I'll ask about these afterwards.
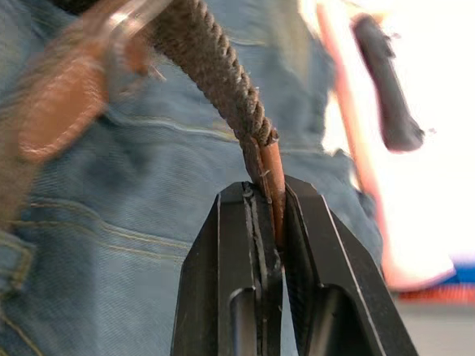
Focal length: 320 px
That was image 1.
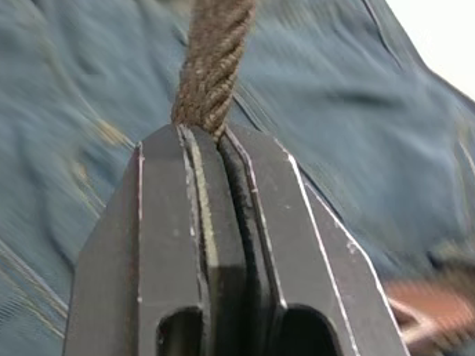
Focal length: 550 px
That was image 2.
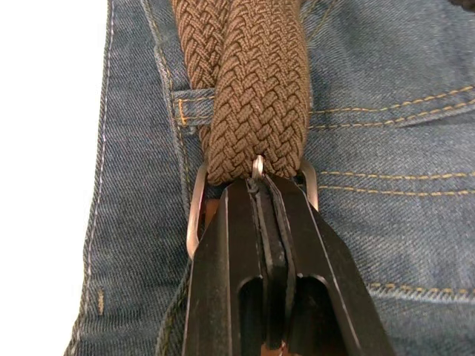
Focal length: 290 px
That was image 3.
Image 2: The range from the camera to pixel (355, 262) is 6.7 cm.
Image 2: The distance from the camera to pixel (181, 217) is 6.6 cm.
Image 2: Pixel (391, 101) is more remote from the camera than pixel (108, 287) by 31.3 cm.
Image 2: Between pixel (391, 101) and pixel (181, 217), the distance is 33.0 cm.
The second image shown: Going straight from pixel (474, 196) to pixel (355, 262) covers 25.9 cm.
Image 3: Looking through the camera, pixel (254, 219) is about 6.8 cm away.
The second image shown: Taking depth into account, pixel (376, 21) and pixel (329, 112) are 12.9 cm apart.
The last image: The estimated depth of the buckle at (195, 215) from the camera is 9.1 cm.
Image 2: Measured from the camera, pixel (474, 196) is 30.1 cm away.
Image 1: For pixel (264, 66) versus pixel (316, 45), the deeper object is pixel (316, 45).
